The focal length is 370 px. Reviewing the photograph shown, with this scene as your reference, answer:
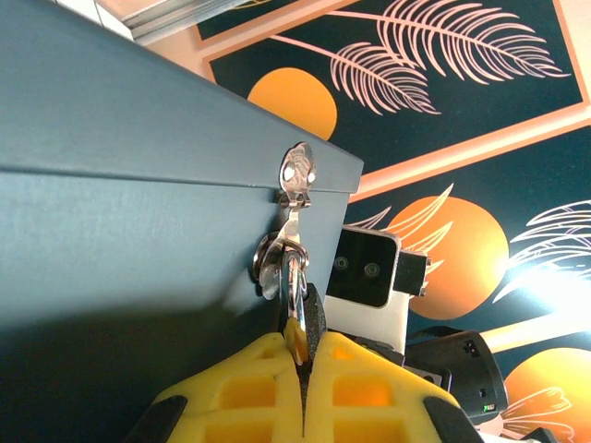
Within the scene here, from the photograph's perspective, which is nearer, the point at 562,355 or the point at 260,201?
the point at 260,201

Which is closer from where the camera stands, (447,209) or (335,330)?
(335,330)

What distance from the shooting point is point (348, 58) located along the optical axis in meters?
0.677

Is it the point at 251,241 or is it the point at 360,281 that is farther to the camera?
the point at 360,281

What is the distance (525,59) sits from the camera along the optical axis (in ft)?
2.082

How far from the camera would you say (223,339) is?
92 mm

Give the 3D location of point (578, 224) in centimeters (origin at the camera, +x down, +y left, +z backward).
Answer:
(0.2, -50.5, -64.1)

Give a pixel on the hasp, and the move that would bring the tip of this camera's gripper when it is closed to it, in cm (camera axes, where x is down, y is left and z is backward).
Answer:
(297, 171), offset (-4.9, 0.0, -0.9)

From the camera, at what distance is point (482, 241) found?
66.6 centimetres

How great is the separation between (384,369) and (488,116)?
27.56 inches

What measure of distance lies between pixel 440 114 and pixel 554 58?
21.0 centimetres

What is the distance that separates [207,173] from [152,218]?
1.4 cm

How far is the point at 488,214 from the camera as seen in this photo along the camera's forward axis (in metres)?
0.661

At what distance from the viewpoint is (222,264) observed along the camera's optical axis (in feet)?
0.276

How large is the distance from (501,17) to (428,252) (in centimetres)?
43.4

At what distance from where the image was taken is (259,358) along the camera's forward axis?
0.258 feet

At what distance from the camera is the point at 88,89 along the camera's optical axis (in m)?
0.045

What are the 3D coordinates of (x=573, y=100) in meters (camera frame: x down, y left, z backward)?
(-0.215, -0.487, -0.628)
